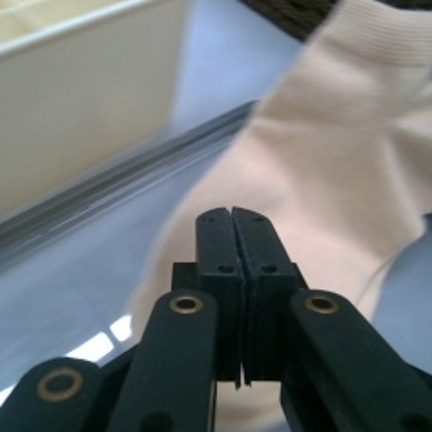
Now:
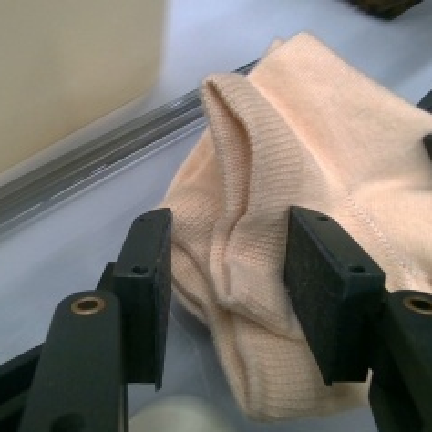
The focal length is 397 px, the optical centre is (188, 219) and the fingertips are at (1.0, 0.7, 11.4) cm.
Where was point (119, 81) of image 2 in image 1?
[142, 119]
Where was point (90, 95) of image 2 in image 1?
[120, 130]
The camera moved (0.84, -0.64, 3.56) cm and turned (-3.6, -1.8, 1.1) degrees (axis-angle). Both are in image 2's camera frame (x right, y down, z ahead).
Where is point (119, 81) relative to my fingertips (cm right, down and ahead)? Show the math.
Same point in image 1: (142, 119)
Lens distortion: small
Corrected for the turn = (142, 119) rotated by (3.6, 1.8, -1.1) degrees = (152, 93)
Parallax in x = 152 - 119 = 33 px
Pixels from centre = 152 - 188 = -36 px
Depth = (focal length · move right - pixels from centre · move ahead) / parallax = (397 · 0.84 - (-36) · 3.56) / 33 = (333.48 - (-128.16)) / 33 = 461.64 / 33 = 14.0 cm
Right of the camera = (x - centre x) · depth / focal length = (119 - 188) · 14.0 / 397 = -2.4 cm
Down from the camera = (y - centre y) · depth / focal length = (81 - 219) · 14.0 / 397 = -4.9 cm
Offset = (right, down, depth) - fingertips = (-2.4, -4.9, 14.0) - (1.0, 0.7, 11.4) = (-3.4, -5.6, 2.6) cm
Between the fingers? no
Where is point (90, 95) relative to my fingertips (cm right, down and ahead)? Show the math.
Same point in image 1: (120, 130)
Lens distortion: small
Corrected for the turn = (120, 130) rotated by (3.6, 1.8, -1.1) degrees = (130, 105)
Parallax in x = 130 - 90 = 40 px
Pixels from centre = 130 - 188 = -58 px
Depth = (focal length · move right - pixels from centre · move ahead) / parallax = (397 · 0.84 - (-58) · 3.56) / 40 = (333.48 - (-206.48)) / 40 = 539.96 / 40 = 13.5 cm
Right of the camera = (x - centre x) · depth / focal length = (90 - 188) · 13.5 / 397 = -3.3 cm
Down from the camera = (y - centre y) · depth / focal length = (95 - 219) · 13.5 / 397 = -4.2 cm
Offset = (right, down, depth) - fingertips = (-3.3, -4.2, 13.5) - (1.0, 0.7, 11.4) = (-4.3, -4.9, 2.1) cm
Between the fingers? no
